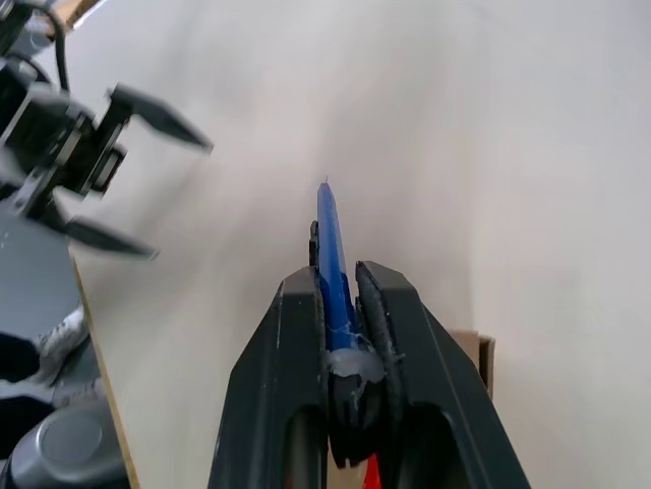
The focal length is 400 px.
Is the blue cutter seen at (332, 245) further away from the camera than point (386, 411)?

Yes.

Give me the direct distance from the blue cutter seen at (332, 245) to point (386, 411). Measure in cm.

4.3 centimeters.

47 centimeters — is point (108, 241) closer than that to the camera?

Yes.

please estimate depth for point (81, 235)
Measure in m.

0.230 meters.

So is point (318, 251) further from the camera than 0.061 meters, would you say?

Yes.

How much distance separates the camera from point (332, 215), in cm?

11.0 centimeters.

